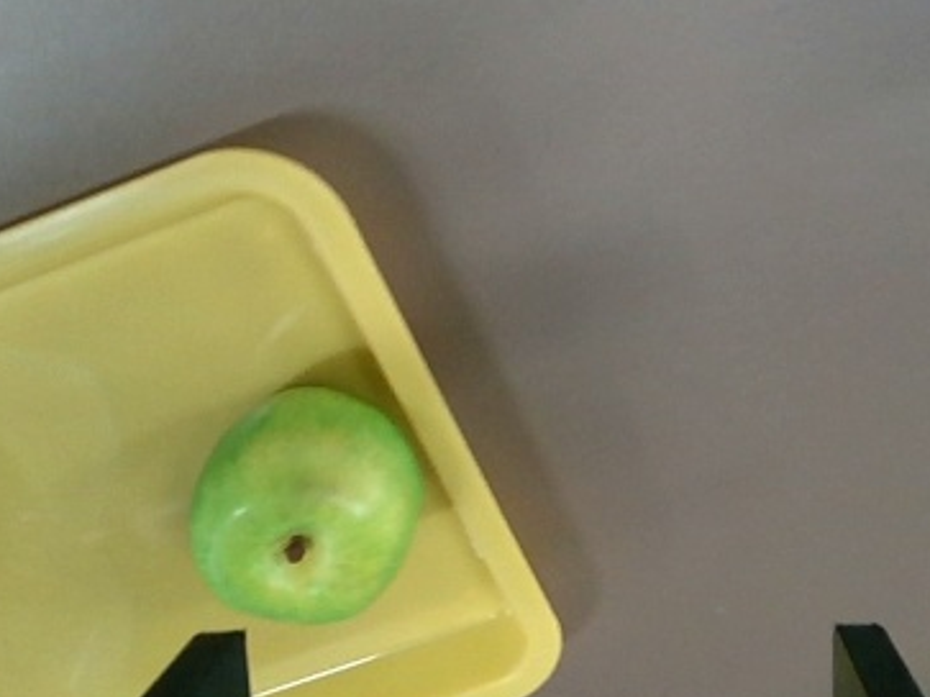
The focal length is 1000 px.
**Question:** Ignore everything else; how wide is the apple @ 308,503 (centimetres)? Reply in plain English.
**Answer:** Close to 7.4 centimetres.

